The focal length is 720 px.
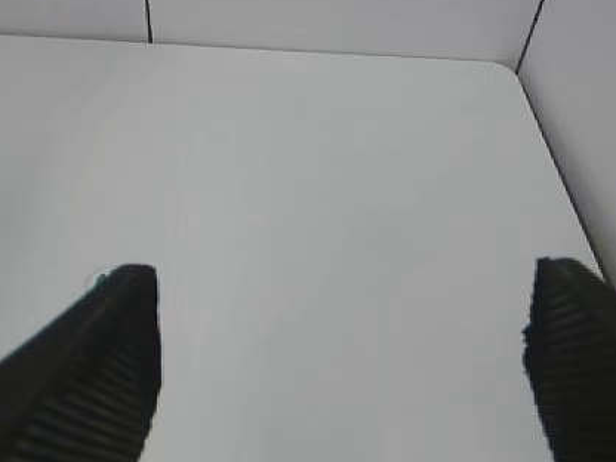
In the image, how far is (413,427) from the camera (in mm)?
477

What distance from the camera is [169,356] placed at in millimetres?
497

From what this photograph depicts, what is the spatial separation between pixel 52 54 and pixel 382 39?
0.323 m

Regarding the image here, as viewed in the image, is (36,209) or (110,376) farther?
(36,209)

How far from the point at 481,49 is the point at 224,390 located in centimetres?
46.6

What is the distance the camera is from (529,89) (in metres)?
0.742

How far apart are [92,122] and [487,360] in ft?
1.261

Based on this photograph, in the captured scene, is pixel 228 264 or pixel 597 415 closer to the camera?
pixel 597 415

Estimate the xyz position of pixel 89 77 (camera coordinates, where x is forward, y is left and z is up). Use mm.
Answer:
(679, 201, 142)

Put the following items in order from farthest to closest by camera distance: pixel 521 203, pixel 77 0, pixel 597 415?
pixel 77 0 > pixel 521 203 > pixel 597 415

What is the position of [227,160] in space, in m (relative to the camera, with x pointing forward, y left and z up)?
(0.624, 0.069, 0.060)

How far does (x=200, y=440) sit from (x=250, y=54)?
0.407 m

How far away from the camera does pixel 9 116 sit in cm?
63.4

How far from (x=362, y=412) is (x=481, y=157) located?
28.6cm

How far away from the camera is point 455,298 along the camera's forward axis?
1.800 feet

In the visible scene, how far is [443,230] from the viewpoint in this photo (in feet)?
1.948

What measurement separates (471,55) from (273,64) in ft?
0.706

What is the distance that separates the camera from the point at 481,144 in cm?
67.3

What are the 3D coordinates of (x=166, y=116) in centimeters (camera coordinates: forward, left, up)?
(65.5, 12.6, 10.3)

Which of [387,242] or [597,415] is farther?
[387,242]

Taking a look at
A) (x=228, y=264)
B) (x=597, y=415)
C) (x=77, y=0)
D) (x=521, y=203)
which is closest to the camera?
(x=597, y=415)

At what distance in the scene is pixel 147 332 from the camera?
0.115 metres

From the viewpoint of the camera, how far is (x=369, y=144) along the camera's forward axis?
65.7 cm
